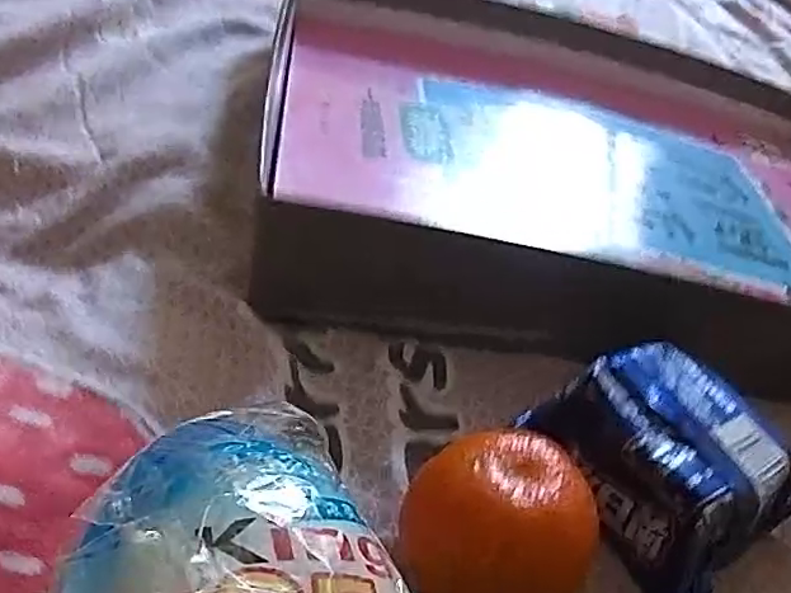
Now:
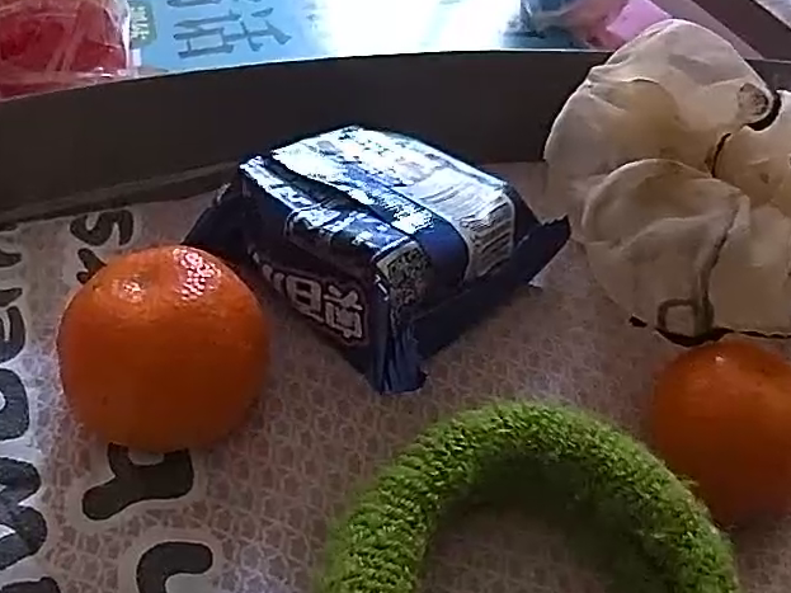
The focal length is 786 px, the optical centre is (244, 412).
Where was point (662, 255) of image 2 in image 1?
out of view
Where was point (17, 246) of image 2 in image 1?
[330, 355]
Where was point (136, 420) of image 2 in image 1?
out of view
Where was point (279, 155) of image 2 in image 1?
[621, 368]
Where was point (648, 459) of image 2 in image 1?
out of view
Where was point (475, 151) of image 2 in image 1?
[734, 382]
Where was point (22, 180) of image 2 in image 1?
[346, 289]
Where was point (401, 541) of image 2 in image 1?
out of view
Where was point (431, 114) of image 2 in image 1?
[716, 345]
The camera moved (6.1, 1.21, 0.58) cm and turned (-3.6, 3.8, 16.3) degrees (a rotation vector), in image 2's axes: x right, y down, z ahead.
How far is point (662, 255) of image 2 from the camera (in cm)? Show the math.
Same point in image 1: out of view, so can't triangulate
Depth by eye ~ 14.1 cm
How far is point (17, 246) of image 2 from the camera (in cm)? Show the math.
Same point in image 1: (330, 355)
Lens distortion: too large to triangulate
Depth by eye ~ 19.5 cm
